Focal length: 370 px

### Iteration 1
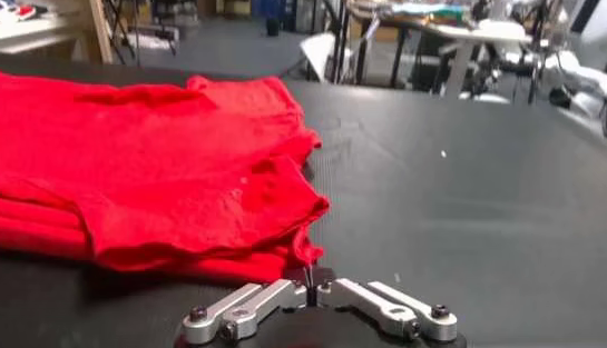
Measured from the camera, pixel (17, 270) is 21.7 centimetres away.
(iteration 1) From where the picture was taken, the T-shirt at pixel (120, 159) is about 31.1 centimetres away.

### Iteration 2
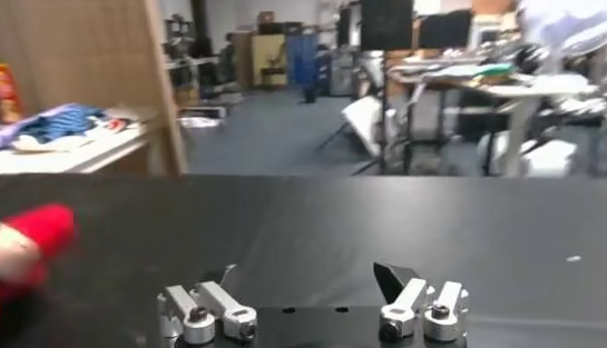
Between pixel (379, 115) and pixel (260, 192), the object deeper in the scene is pixel (379, 115).
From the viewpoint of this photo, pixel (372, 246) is 43.7 centimetres away.
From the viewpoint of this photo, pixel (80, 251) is 44.9 centimetres away.
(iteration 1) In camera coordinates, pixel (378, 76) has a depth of 374.2 centimetres.
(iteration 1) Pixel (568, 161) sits 43.0 centimetres from the camera.
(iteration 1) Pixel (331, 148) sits 40.7 centimetres from the camera.
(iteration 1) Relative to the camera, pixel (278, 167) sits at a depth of 29.2 centimetres.
